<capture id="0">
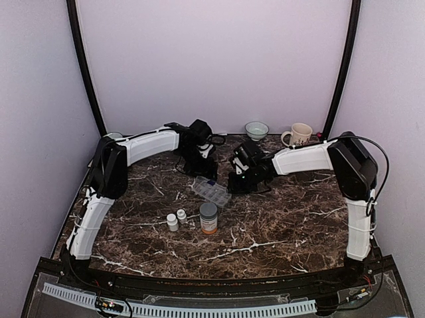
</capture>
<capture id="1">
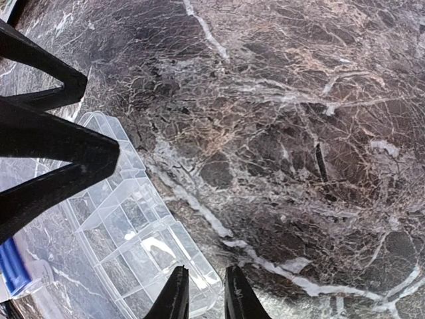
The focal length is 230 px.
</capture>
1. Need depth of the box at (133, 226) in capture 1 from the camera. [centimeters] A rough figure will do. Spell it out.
thirteen centimetres
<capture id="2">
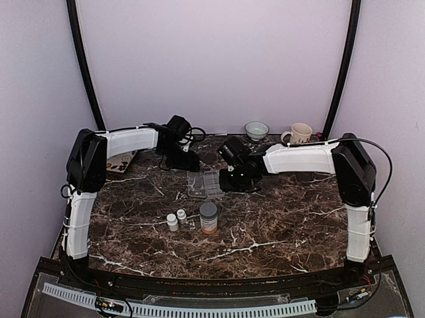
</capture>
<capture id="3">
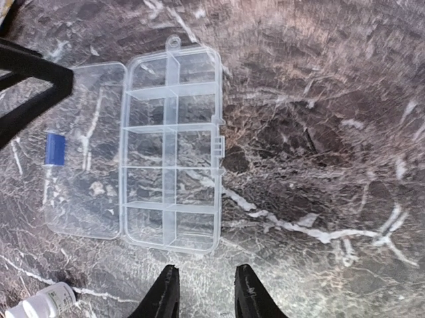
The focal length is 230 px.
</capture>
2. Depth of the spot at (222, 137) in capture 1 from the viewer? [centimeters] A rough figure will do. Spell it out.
eleven centimetres
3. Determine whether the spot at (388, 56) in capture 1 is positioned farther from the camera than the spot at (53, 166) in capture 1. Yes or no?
no
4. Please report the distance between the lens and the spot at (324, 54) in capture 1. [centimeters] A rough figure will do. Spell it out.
nine centimetres
